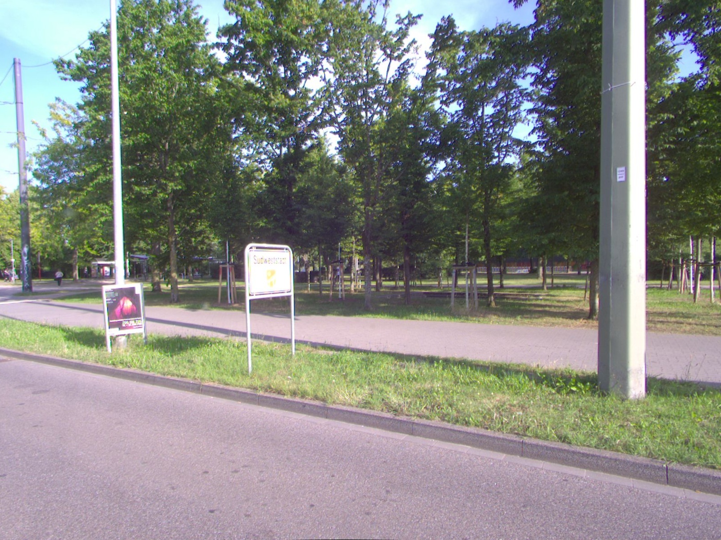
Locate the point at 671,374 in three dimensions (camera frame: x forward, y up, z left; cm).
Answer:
(563, -125, -384)

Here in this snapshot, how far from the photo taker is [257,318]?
11637 millimetres

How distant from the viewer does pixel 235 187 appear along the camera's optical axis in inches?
640

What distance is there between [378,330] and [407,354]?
2.28 meters

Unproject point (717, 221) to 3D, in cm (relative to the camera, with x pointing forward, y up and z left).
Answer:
(1146, 116, -889)

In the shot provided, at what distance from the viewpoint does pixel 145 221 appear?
55.4 feet

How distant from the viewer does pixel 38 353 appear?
809cm

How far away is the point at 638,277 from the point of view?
4684 millimetres

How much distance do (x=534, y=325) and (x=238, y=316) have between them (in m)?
7.57

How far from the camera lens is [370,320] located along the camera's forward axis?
35.7ft

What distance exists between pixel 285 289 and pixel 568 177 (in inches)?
274

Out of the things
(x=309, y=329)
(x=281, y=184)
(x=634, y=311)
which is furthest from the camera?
(x=281, y=184)

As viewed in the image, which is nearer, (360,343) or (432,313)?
(360,343)

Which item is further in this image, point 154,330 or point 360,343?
point 154,330

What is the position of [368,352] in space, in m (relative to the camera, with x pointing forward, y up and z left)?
(7.01, -1.26, -0.12)

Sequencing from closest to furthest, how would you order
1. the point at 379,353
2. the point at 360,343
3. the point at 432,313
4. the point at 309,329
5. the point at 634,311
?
1. the point at 634,311
2. the point at 379,353
3. the point at 360,343
4. the point at 309,329
5. the point at 432,313

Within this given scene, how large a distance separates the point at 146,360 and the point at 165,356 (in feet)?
1.05

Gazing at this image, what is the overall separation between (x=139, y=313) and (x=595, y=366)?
25.0ft

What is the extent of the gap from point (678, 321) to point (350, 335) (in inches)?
298

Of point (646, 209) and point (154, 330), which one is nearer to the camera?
point (646, 209)

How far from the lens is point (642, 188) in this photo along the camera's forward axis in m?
4.69

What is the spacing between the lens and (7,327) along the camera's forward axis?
1108 centimetres

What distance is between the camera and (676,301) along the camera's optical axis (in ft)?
53.7
